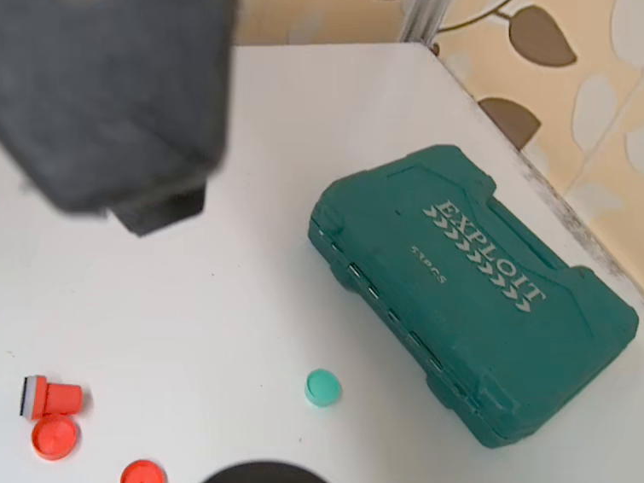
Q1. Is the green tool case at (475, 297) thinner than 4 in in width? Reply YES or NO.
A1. NO

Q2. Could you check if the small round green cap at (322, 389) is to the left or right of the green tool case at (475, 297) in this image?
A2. Left

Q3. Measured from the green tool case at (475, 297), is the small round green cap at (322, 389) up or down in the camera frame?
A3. Down

